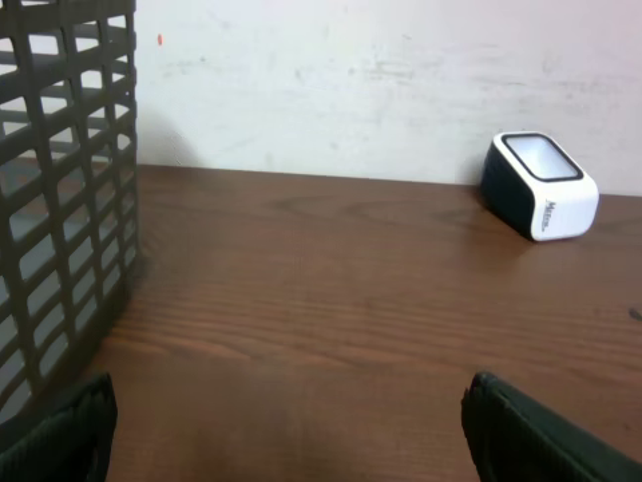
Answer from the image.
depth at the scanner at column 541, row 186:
45.9 cm
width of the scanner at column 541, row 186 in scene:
14.4 cm
